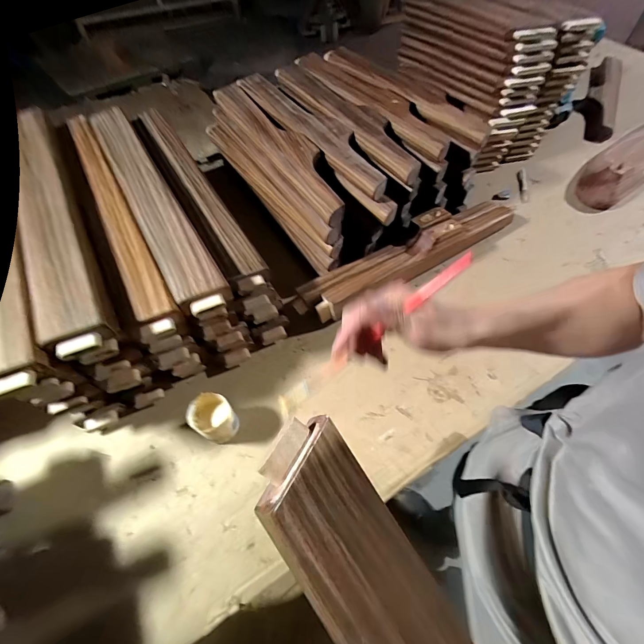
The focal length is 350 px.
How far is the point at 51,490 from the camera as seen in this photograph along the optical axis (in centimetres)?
56.1

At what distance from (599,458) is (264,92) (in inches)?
41.79

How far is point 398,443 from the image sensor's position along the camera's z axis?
1.908ft

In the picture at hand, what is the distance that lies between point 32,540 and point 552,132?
62.24 inches

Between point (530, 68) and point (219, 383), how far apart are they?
3.315ft

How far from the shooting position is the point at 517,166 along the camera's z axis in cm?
104.4

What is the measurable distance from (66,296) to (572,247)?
1.034 m

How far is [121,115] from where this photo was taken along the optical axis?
33.44 inches

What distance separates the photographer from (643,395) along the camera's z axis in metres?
0.275

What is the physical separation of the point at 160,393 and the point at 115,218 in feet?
1.073

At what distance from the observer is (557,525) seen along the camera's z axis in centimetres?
30.2

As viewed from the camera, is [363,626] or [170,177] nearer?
[363,626]

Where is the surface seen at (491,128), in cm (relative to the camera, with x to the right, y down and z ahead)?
(43.0, -49.1, 87.9)

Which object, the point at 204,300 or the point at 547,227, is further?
the point at 547,227

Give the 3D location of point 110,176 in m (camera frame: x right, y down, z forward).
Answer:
(-0.432, -0.297, 0.708)

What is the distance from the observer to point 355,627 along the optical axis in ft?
0.749

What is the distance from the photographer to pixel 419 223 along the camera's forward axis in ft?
2.471

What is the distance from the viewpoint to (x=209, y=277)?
1.757 feet

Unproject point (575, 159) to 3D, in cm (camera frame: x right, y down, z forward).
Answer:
(78.6, -50.6, 107.6)

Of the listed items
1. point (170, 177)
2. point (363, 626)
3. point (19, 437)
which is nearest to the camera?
point (363, 626)

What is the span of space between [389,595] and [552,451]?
211mm

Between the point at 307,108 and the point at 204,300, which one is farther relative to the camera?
the point at 307,108

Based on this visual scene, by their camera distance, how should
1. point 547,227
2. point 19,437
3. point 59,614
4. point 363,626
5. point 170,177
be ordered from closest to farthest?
point 363,626 → point 59,614 → point 19,437 → point 170,177 → point 547,227
